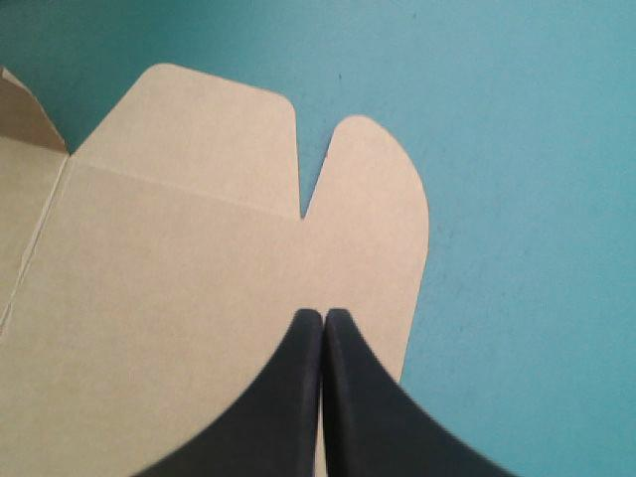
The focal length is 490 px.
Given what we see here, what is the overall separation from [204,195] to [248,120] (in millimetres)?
70

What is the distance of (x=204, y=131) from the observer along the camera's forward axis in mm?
390

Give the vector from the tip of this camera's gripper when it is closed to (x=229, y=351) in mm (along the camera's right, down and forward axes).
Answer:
(-65, 66, 235)

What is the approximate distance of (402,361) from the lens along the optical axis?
367mm

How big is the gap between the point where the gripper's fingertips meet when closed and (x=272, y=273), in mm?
252

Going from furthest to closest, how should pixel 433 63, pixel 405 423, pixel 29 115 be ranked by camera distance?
pixel 433 63, pixel 29 115, pixel 405 423

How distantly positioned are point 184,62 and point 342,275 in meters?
0.214

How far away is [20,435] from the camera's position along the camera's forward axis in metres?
0.334

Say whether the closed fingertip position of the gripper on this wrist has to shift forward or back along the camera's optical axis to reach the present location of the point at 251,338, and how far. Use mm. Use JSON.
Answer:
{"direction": "forward", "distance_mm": 239}

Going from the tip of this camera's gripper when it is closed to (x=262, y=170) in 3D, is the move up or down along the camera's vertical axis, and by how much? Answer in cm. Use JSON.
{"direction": "up", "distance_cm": 6.8}

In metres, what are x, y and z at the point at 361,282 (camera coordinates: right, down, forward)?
(0.034, 0.051, 0.376)

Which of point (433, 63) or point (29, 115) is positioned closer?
point (29, 115)

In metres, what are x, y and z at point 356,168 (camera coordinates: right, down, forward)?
(0.032, -0.038, 0.395)

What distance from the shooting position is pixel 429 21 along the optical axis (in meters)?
0.427

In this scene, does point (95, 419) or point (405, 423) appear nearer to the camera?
point (405, 423)

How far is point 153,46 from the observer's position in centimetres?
40.0

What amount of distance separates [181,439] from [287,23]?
0.333m

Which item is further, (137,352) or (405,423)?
(137,352)

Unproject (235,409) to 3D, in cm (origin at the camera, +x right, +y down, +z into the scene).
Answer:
(-1.3, 3.0, 7.6)

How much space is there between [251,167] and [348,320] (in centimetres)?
29.1

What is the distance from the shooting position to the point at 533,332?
1.245ft

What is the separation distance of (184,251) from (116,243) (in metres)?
0.049

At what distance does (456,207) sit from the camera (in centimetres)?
39.5

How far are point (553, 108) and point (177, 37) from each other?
1.047 ft

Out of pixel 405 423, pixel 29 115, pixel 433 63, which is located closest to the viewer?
pixel 405 423

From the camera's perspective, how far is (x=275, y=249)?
0.376 m

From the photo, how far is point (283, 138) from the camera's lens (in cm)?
39.5
